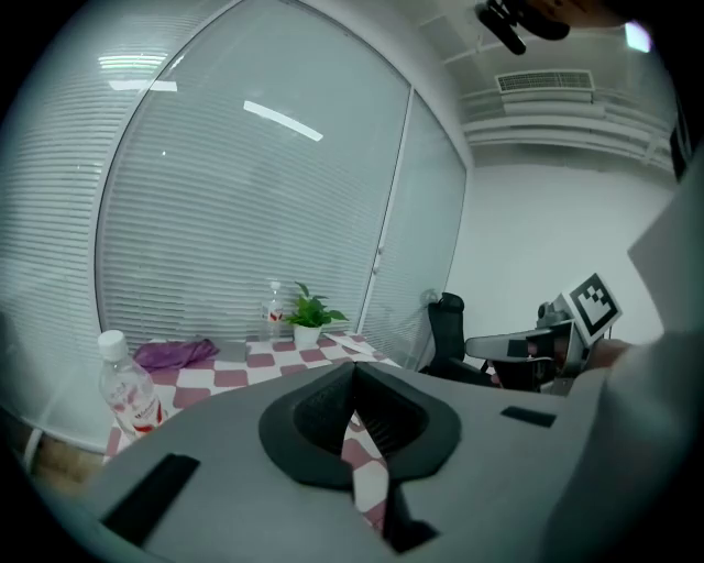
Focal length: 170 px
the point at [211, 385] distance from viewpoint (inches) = 11.3
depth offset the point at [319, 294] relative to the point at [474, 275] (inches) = -30.0
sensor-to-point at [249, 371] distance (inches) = 15.1
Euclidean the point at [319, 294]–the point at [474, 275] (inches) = 62.3
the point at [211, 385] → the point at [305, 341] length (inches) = 12.8
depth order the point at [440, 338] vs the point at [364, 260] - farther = point at [440, 338]
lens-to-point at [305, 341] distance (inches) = 22.2
